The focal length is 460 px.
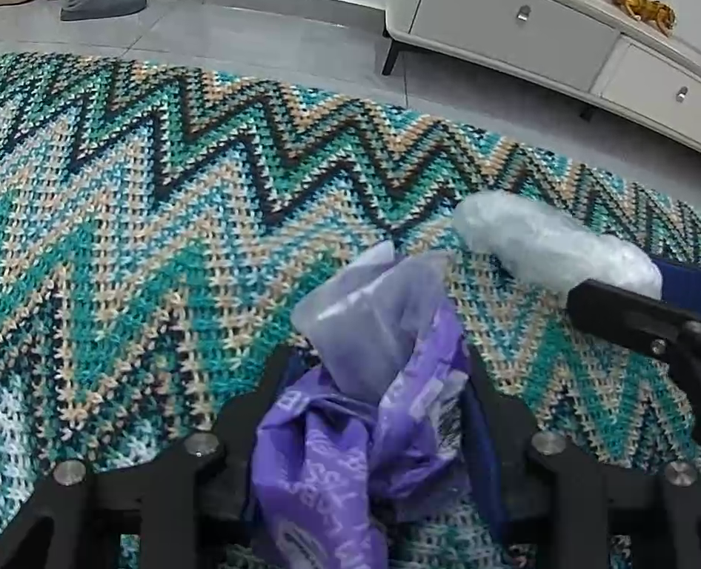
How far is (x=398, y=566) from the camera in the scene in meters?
0.093

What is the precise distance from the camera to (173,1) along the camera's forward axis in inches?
48.95

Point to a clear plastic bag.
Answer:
(546, 244)

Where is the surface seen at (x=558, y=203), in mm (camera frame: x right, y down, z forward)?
(92, -35, 185)

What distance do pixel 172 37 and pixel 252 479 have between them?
4.473ft

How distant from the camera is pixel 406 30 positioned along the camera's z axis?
1058 mm

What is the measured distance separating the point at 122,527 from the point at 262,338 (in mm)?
64

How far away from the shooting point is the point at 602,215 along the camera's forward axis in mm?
190

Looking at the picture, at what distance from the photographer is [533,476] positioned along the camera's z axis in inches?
2.82

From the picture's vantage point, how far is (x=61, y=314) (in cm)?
11.0

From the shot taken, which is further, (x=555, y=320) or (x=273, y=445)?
(x=555, y=320)

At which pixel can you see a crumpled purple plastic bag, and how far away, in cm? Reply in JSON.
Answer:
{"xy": [324, 481], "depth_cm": 7.2}

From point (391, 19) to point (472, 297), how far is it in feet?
3.793

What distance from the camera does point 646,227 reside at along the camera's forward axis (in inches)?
7.68

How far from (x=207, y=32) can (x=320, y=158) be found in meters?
1.271

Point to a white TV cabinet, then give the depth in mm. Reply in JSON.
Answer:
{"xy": [531, 29], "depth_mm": 1017}

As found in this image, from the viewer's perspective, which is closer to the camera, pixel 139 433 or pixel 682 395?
pixel 139 433

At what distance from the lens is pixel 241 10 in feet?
4.159

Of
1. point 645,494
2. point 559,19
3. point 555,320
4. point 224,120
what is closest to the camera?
point 645,494

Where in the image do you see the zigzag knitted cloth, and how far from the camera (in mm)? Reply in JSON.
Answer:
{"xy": [87, 221], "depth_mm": 128}

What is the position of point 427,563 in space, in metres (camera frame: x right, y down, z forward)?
(0.017, 0.068, 0.095)
